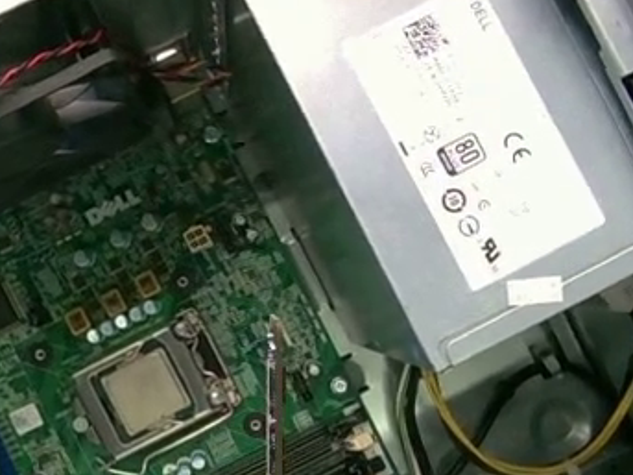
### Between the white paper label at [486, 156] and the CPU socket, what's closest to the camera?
white paper label

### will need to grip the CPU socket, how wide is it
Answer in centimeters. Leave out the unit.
6.7

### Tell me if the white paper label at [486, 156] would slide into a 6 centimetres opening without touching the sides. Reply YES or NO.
YES

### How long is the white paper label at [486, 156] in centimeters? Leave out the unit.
7.8

